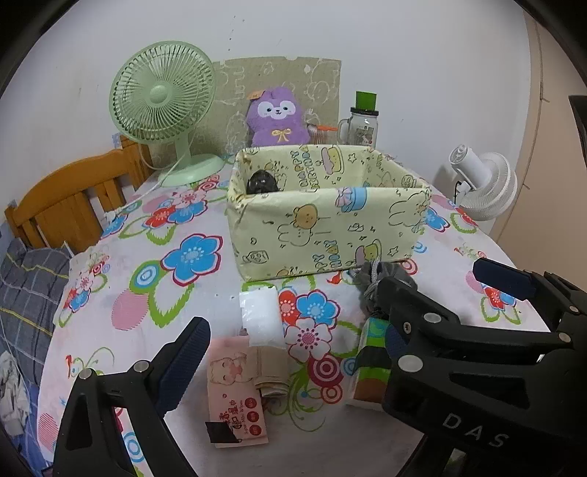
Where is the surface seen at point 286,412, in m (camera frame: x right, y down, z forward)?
(-0.007, 0.116, 0.138)

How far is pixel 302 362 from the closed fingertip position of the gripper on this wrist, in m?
0.065

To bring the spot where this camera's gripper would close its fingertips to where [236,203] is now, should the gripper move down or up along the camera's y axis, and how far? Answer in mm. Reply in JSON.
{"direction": "up", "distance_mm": 75}

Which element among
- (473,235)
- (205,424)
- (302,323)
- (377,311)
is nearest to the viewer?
(205,424)

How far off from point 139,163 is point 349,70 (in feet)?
2.140

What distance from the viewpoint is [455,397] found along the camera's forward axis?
0.039 metres

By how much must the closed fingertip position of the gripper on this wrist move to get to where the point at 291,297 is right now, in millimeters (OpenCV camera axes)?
(-4, 5, 89)

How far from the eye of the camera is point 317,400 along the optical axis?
0.146 metres

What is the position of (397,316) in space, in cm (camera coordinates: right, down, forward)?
(4.4, 2.6, 8.8)

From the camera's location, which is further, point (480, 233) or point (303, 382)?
point (480, 233)

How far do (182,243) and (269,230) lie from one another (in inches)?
6.63

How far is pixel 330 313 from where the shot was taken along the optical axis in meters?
0.206

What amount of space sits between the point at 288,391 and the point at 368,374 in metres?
0.059

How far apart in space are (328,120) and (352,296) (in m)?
0.561

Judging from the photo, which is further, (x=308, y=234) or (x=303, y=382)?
(x=308, y=234)

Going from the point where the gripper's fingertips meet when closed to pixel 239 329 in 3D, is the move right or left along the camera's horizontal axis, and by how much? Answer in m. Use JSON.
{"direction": "left", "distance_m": 0.051}

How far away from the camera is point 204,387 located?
0.149m

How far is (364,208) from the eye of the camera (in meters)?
0.186

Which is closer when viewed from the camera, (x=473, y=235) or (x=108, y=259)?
(x=108, y=259)

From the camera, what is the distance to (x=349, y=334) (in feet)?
0.618

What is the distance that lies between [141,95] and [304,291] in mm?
430

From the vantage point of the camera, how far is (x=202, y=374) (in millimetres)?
158

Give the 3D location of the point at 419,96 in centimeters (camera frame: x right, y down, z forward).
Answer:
(41.0, -53.1, 52.5)

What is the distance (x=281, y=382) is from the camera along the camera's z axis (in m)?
0.141

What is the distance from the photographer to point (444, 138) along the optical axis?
0.635 meters

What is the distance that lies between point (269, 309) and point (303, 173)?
0.203 metres

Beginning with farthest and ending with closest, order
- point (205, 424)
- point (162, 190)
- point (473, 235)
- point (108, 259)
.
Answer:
point (162, 190), point (473, 235), point (108, 259), point (205, 424)
